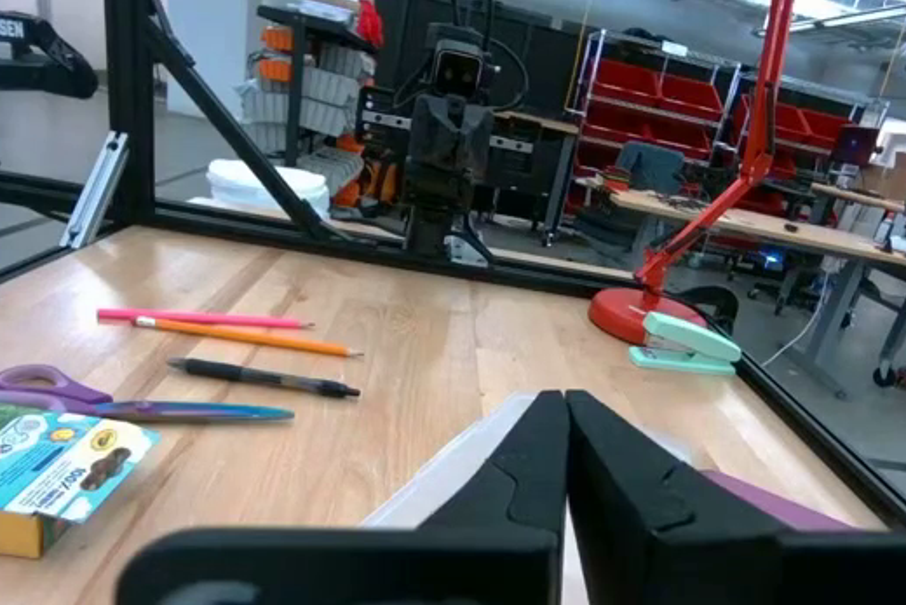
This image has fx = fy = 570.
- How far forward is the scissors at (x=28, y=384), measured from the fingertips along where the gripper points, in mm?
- 229 millimeters.
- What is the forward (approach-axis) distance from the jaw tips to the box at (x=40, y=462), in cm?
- 13.2 centimeters.
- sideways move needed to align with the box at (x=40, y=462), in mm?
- 235 millimeters left.
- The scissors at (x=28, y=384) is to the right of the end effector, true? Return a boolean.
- False
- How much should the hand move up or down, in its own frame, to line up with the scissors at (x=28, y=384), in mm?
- 114 millimeters down.
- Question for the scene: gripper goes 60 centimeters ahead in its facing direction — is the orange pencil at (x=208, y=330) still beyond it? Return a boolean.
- False
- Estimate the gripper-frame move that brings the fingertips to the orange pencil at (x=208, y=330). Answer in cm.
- 26.1 centimeters left, 12.1 centimeters down and 34.1 centimeters forward.
